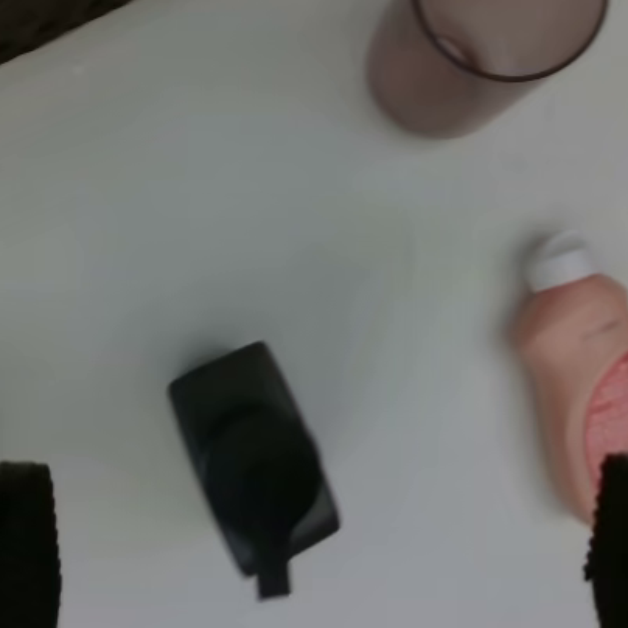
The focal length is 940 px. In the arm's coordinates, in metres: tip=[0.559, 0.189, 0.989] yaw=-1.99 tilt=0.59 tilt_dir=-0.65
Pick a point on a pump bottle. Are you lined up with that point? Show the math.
Pump bottle: at (254, 465)
Spot straight below the gripper: (239, 459)
Offset right in the picture ~ 0.004 m
Offset up in the picture ~ -0.002 m
Picture right, in the arm's axes = (cos(yaw), sin(yaw)) = (cos(-1.99), sin(-1.99)) = (-0.407, -0.913)
Picture up, in the arm's axes = (-sin(yaw), cos(yaw)) = (0.913, -0.407)
Move = offset right * picture right + offset up * picture up = 0.004 * (-0.407, -0.913) + (-0.002) * (0.913, -0.407) = (-0.003, -0.003) m
New position = tip + move = (0.559, 0.189) + (-0.003, -0.003) = (0.556, 0.186) m
Length of the move = sqrt((-0.003)**2 + (-0.003)**2) = 0.004 m
Lined up (within 0.02 m)? 0.004 < 0.02, so yes
